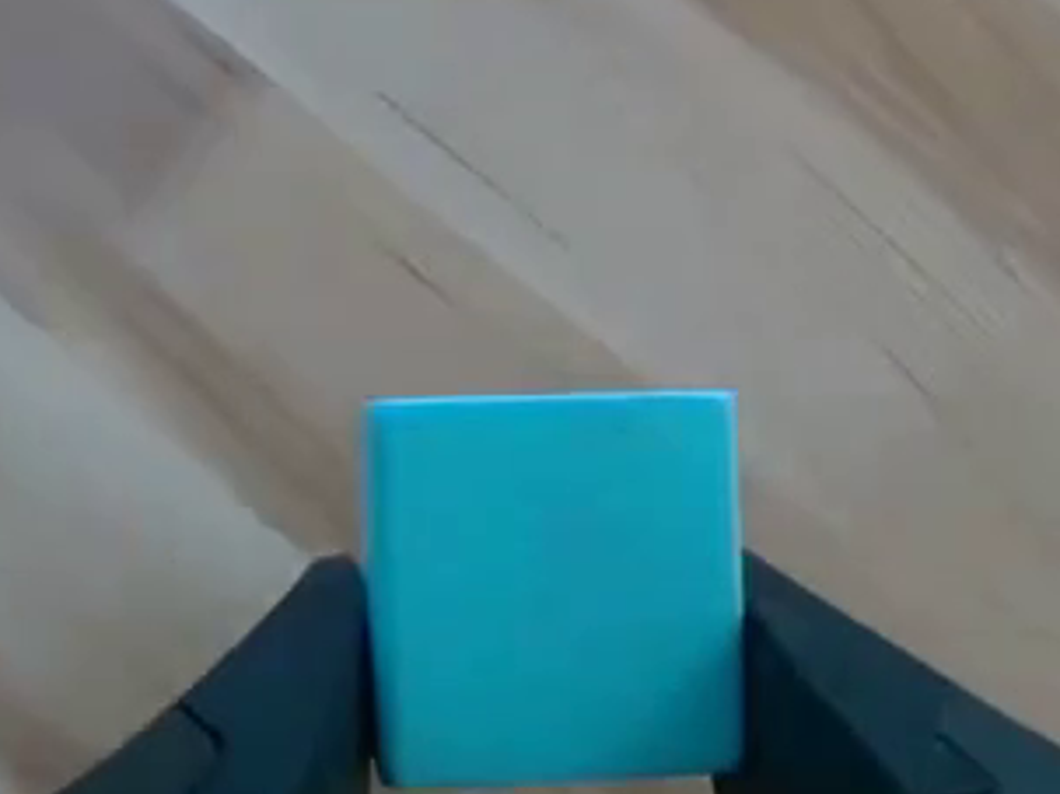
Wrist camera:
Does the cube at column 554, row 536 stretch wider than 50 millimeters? no
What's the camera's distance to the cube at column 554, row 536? ~0.091 meters
